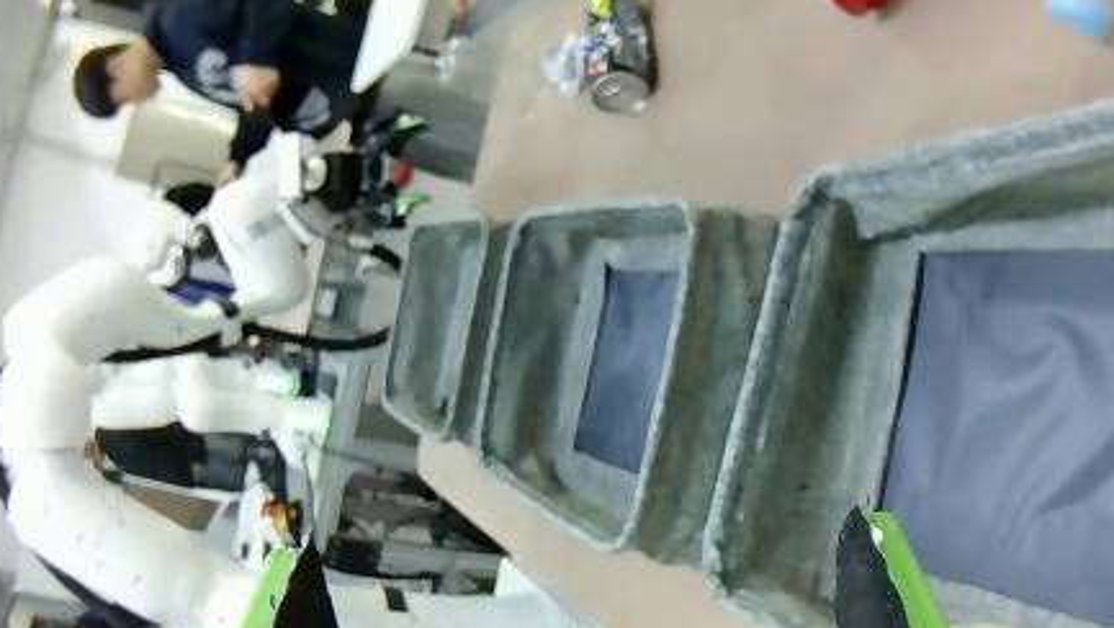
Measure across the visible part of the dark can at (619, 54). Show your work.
Real span ≈ 6.0 cm
Endpoints: (585, 54), (652, 54)
Apparent span = 652 - 585 = 67 px
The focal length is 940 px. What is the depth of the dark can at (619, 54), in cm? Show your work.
Distance from the camera = focal length × real span / apparent span = 940 × 6.0 / 67 = 84.2 cm
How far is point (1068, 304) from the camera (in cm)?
36.6
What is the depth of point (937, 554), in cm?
40.5
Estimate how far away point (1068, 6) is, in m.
0.35
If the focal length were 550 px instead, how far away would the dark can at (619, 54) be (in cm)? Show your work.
Distance from the camera = focal length × real span / apparent span = 550 × 6.0 / 67 = 49.3 cm
